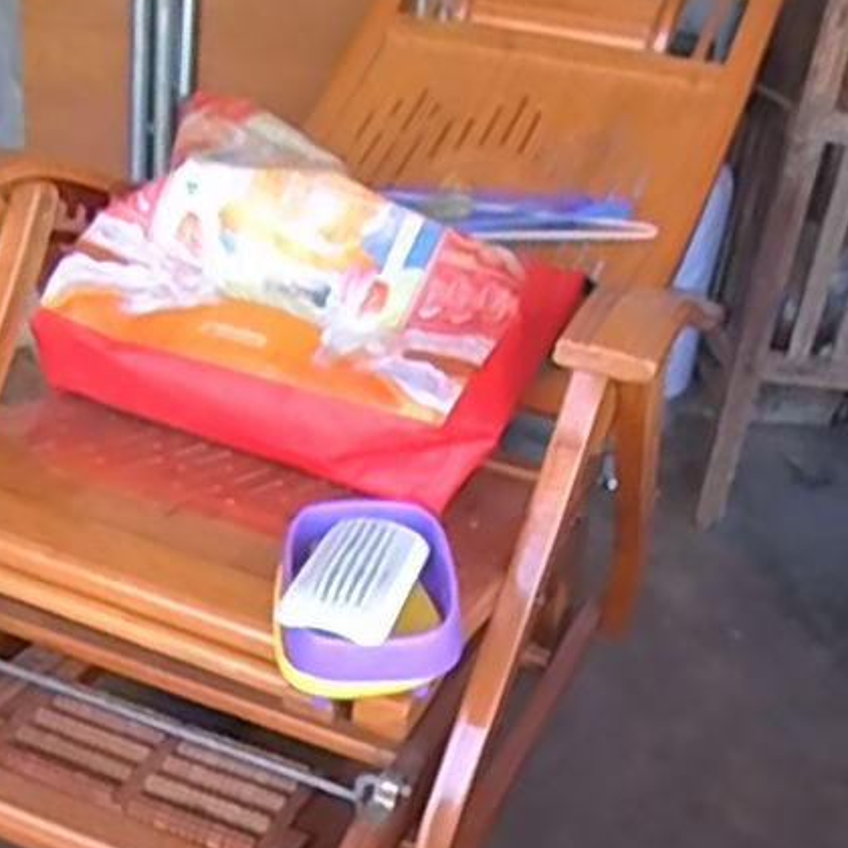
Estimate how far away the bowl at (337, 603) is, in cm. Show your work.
Edge pixels: (364, 498), (364, 698)
True span ≈ 12.6 cm
Span in the image = 698 − 498 = 200 px
Focal length ≈ 1220 px
Depth = focal length × true span / span in the image = 1220 × 12.6 / 200 = 76.9 cm
